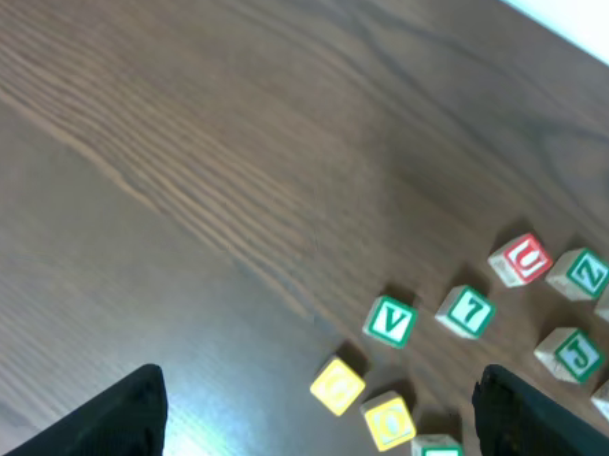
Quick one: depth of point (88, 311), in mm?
Close to 366 mm.
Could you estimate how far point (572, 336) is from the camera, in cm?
That's 33.0 cm.
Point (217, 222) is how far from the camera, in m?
0.380 m or so.
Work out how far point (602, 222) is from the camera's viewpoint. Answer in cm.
The depth is 37.7 cm.
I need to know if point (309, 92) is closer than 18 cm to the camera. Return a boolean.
False
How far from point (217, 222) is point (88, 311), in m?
Close to 0.126 m.
